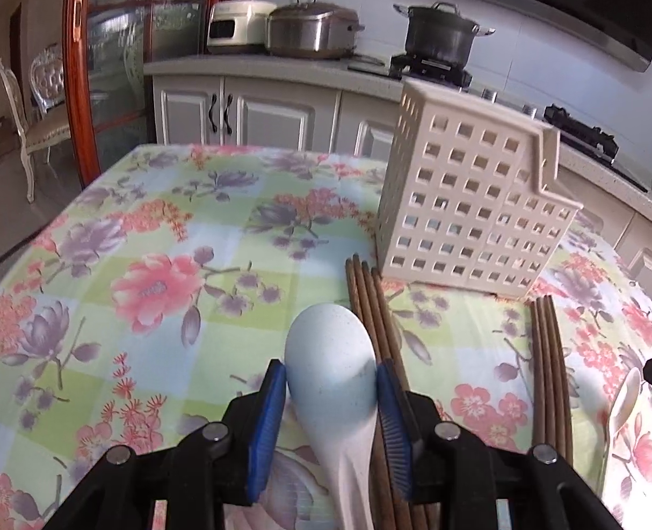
Estimate depth: the surface at (520, 358).
(A) 40.9 cm
(B) 78.1 cm
(C) 11.2 cm
(D) 21.4 cm
-> (D)
Which is farther away in this picture, the surface at (60, 204) or the surface at (209, 259)?
(A) the surface at (209, 259)
(B) the surface at (60, 204)
-> (B)
What is the distance between the camera and the surface at (492, 41)?
(A) 87.3 cm
(B) 59.4 cm
(C) 40.5 cm
(D) 27.6 cm
-> (A)
Quick one: the surface at (529, 396) or the surface at (288, 12), which is farther out from the camera?
(A) the surface at (529, 396)
(B) the surface at (288, 12)
-> (B)
What is the depth value of the surface at (284, 439)?
(A) 15.7 cm
(B) 29.7 cm
(C) 56.1 cm
(D) 105.9 cm
-> (A)
What is the true 3D distance from the surface at (520, 358) to the surface at (284, 439)?
(A) 18.2 cm
(B) 38.9 cm
-> (A)
